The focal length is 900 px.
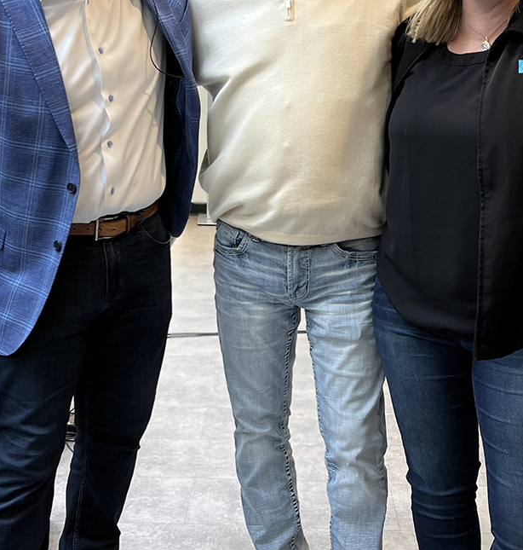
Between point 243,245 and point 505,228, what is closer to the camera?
point 505,228

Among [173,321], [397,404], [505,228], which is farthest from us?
[173,321]

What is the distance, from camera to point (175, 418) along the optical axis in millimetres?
3564

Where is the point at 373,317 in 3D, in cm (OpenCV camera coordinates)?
(23, 9, 185)

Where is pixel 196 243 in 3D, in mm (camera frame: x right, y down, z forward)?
(-493, -238, 6798)

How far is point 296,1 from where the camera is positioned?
179 cm

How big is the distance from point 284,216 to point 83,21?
1.79 ft

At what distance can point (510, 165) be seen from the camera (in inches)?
59.3

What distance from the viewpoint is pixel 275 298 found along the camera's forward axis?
1.91 metres

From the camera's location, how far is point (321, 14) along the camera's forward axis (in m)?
1.78

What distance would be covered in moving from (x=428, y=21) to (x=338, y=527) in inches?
42.3

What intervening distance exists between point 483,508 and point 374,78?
1.61 meters

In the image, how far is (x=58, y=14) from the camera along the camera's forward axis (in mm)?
1733

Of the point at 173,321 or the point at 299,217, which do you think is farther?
the point at 173,321

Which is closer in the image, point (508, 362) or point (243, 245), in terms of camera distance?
point (508, 362)

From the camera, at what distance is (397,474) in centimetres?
312

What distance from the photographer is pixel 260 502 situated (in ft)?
6.71

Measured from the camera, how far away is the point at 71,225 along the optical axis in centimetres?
175

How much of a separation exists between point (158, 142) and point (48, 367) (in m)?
0.51

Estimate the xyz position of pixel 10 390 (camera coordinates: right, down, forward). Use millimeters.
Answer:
(-499, 230, 1788)

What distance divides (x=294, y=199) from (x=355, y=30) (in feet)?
1.16

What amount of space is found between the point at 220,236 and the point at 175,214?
0.46 feet

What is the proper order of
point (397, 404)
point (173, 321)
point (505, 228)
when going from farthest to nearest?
point (173, 321)
point (397, 404)
point (505, 228)
